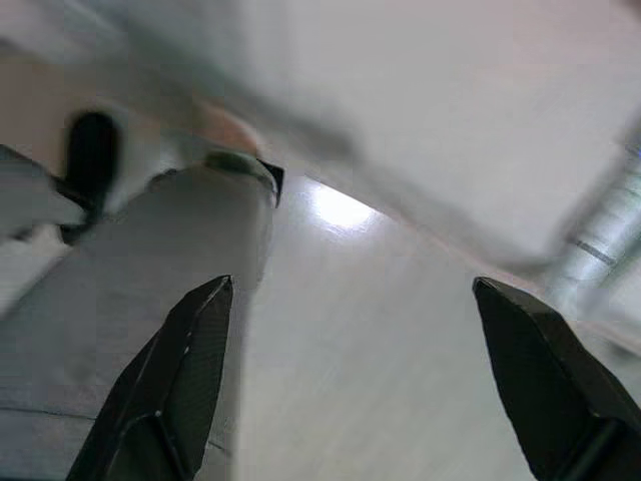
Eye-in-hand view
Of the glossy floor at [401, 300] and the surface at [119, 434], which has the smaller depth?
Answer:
the surface at [119, 434]
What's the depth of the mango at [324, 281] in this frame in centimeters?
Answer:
not in frame
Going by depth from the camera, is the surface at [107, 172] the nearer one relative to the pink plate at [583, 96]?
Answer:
not in the image
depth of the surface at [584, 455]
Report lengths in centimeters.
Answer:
approximately 7cm
